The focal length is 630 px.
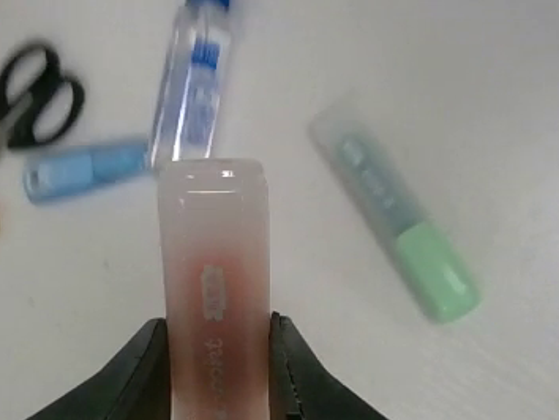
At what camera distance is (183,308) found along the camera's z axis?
136mm

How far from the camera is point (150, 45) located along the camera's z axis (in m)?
0.355

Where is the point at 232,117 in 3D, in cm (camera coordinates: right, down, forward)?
(-2.5, -4.9, 33.6)

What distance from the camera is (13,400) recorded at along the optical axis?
35.8 cm

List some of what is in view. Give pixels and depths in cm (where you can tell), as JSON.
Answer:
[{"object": "orange marker", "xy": [210, 240], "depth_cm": 13.5}, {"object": "clear green-capped marker", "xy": [392, 234]}]

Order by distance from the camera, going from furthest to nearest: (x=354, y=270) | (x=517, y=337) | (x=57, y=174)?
(x=57, y=174), (x=354, y=270), (x=517, y=337)

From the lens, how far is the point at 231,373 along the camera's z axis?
0.142m

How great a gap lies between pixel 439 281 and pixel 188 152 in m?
0.138

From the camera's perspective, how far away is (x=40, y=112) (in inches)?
14.51

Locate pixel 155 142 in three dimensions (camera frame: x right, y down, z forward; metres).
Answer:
(-0.064, -0.034, 0.322)

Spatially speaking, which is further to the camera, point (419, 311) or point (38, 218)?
point (38, 218)

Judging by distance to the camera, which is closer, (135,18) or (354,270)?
(354,270)

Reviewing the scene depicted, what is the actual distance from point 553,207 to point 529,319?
2.02 inches

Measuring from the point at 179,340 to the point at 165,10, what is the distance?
26.1cm

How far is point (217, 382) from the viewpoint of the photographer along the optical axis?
0.141 m

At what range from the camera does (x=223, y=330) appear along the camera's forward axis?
0.454 feet

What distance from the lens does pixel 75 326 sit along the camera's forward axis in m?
0.351

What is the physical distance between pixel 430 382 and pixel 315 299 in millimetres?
68
